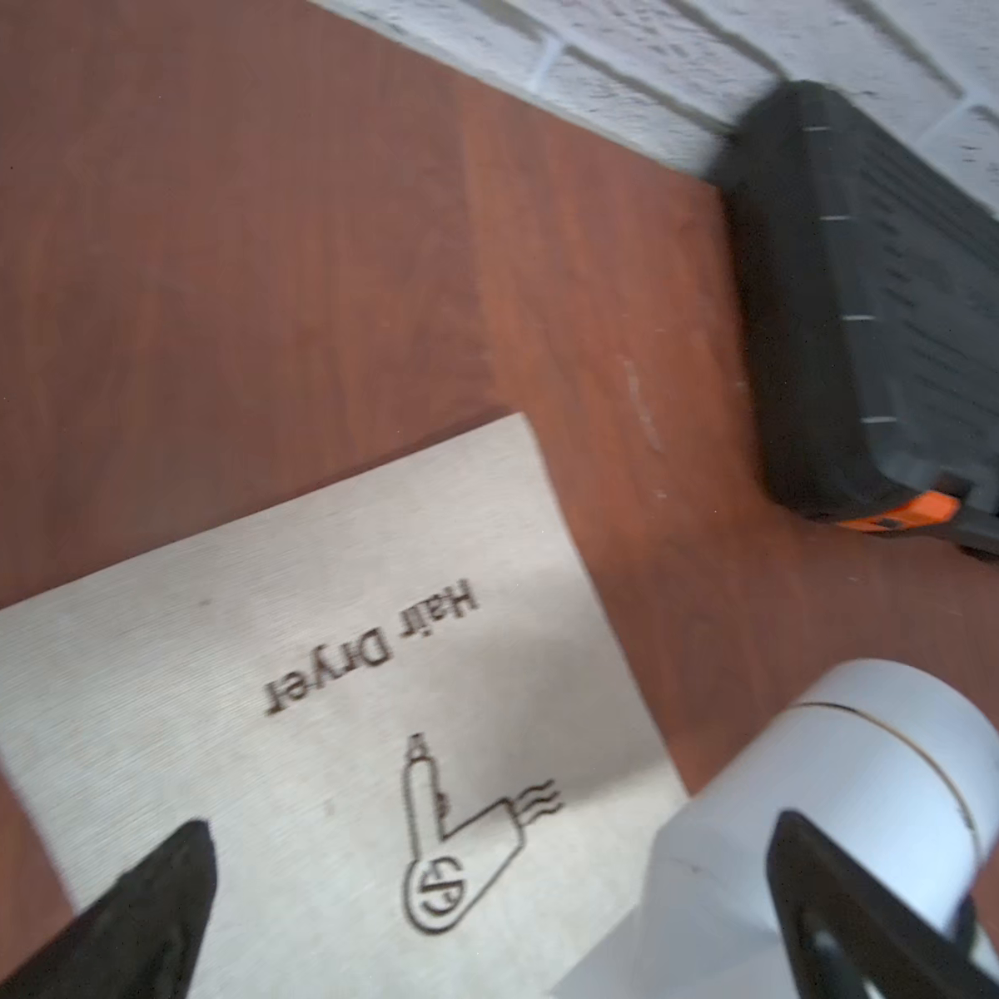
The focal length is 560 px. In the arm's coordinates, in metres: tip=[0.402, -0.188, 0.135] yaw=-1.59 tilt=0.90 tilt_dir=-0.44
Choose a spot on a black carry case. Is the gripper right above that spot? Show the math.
Black carry case: pixel (928, 410)
Going straight down, the gripper lands at: (341, 772)
Offset right in the picture ≈ 0.295 m
Offset up in the picture ≈ 0.168 m
Picture right, in the arm's axes = (cos(yaw), sin(yaw)) = (cos(-1.59), sin(-1.59)) = (-0.019, -1.000)
Picture up, in the arm's axes = (-sin(yaw), cos(yaw)) = (1.000, -0.019)
Move = offset right × picture right + offset up × picture up = 0.295 × (-0.019, -1.000) + 0.168 × (1.000, -0.019) = (0.162, -0.298) m
Target = tip + move = (0.402, -0.188) + (0.162, -0.298) = (0.564, -0.486) m
Distance to move = √(0.162² + (-0.298)²) = 0.339 m
Lined up (within 0.02 m)? 0.339 ≥ 0.02, so no
